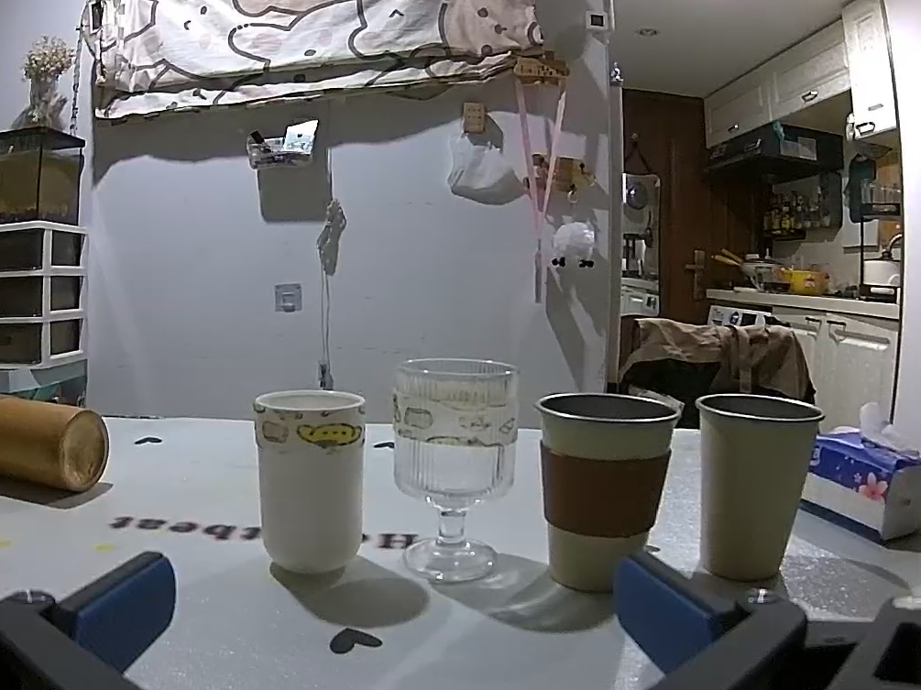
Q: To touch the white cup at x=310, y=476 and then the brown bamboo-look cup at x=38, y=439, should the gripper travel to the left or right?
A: left
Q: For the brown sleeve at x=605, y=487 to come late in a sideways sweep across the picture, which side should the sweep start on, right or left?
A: left
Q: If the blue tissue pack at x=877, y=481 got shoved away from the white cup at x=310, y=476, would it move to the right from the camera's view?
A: yes
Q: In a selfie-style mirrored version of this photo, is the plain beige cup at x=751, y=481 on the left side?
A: yes
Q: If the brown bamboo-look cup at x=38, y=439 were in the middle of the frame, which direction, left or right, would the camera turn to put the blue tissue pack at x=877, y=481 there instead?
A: right
